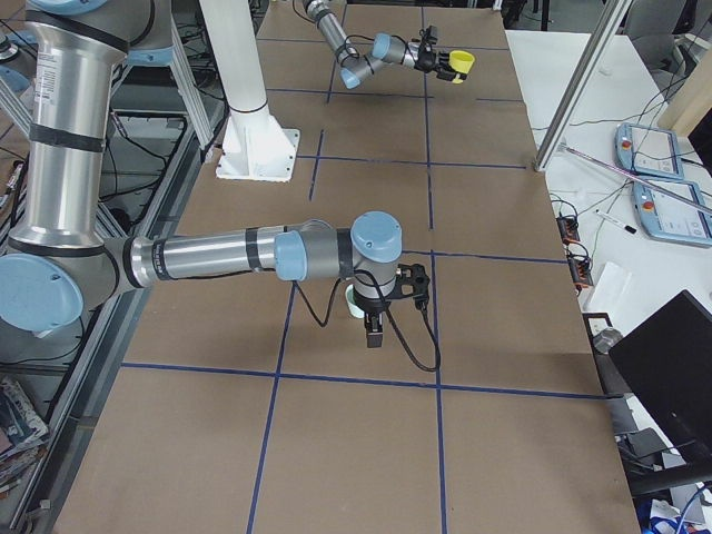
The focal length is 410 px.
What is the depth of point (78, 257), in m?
0.580
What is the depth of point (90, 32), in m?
0.518
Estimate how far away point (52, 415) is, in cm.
165.7
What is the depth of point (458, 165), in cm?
146.2
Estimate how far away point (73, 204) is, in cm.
57.4
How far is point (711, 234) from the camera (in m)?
1.382
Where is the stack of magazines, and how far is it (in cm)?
(23, 428), 152.9 cm
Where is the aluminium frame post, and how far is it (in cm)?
(611, 19), 101.6 cm
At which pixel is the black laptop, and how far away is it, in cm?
(668, 357), 82.3 cm
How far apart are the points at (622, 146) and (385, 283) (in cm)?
147.4
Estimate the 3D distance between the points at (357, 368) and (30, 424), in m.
1.382
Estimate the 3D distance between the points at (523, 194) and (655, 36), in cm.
196.2
